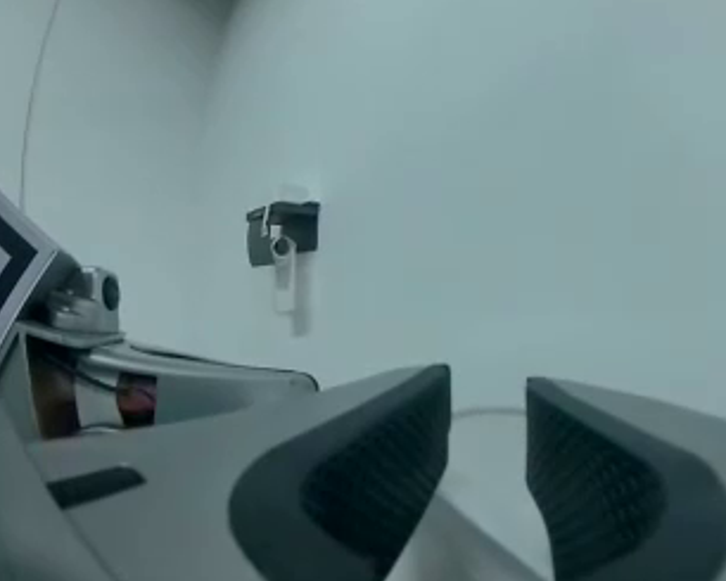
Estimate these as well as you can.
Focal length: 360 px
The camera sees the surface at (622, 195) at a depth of 0.339m.
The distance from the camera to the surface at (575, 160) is 0.383m.
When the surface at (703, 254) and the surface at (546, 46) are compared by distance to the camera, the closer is the surface at (703, 254).
